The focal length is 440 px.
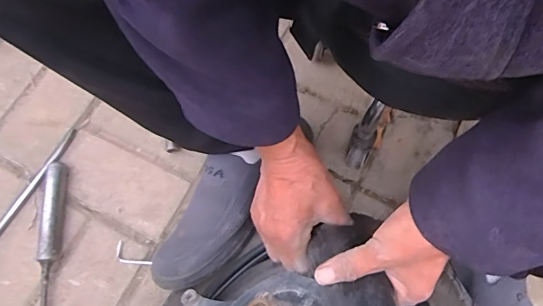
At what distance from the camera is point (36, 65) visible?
0.718 metres

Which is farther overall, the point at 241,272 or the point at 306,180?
the point at 241,272

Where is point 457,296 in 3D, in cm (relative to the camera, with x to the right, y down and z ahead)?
(17.3, 13.3, 39.9)

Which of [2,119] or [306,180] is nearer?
[306,180]

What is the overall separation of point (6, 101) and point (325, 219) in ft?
1.769

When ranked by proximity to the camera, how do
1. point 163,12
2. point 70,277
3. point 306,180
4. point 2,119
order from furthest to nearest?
point 2,119, point 70,277, point 306,180, point 163,12

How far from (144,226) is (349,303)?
0.358m

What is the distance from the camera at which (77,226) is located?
2.027 ft

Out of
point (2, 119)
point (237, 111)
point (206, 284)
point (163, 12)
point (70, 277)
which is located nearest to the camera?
point (163, 12)

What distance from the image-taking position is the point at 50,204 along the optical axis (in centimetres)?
60.9

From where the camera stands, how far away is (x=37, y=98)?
0.697 meters

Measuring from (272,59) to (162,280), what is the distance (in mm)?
296

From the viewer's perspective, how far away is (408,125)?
647mm

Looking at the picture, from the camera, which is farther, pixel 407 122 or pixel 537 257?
pixel 407 122

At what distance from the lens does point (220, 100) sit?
0.346m

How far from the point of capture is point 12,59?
718 millimetres

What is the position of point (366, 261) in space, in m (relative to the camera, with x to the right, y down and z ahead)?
(0.076, 0.086, 0.346)

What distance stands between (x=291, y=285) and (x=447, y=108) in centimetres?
24.1

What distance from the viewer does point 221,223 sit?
0.512 metres

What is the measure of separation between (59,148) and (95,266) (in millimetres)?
180

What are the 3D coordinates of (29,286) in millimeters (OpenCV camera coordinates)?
(-312, 173, 598)

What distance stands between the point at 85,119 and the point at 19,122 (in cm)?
9.4

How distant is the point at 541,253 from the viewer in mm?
284
